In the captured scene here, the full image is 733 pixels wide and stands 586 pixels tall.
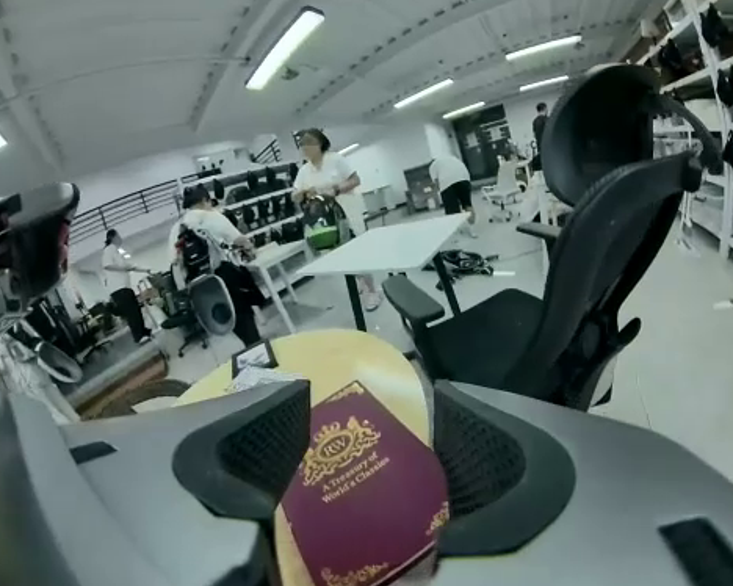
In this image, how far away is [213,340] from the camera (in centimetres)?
272.4

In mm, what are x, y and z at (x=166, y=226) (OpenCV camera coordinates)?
(-6952, -2140, 6691)

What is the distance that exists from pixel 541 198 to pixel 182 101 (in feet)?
12.66

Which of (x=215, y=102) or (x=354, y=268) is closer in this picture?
(x=354, y=268)

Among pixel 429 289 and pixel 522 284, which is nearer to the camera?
pixel 522 284

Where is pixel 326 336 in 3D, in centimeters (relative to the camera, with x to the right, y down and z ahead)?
(-9.8, 10.7, 58.5)

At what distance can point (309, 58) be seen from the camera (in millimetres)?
2103

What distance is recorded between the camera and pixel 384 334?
177.9 cm

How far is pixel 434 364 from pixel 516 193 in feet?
11.65

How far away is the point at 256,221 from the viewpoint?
9.873 ft

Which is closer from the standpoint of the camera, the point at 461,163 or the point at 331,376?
the point at 331,376

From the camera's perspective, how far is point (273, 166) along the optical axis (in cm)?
305.0

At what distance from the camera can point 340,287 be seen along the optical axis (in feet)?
9.95

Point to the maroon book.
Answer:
(353, 503)

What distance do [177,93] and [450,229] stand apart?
10.815 ft

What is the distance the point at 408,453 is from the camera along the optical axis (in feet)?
0.74

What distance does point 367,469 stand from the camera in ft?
0.73

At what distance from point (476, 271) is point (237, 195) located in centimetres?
306.2
